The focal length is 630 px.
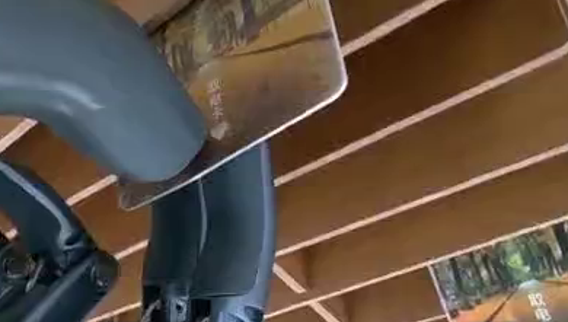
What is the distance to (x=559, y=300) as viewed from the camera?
7.58 inches

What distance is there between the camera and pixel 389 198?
0.184m

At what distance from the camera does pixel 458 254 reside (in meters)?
0.193

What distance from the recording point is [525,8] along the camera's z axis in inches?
6.17

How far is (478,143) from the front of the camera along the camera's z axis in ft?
0.576

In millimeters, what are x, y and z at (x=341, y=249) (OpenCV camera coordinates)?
(18, 30, 212)

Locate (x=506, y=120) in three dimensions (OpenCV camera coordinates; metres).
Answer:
(0.056, -0.010, 0.173)

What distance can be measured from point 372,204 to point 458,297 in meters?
0.049

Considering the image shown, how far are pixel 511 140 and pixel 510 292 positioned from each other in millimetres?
55

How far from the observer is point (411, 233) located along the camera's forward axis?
0.658 ft

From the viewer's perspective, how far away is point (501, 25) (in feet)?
0.521

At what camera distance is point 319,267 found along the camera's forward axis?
214 mm

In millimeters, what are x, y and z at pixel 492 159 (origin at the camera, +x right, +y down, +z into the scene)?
(53, 0, 172)

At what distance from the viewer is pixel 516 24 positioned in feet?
0.514

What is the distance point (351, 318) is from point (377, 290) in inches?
0.54
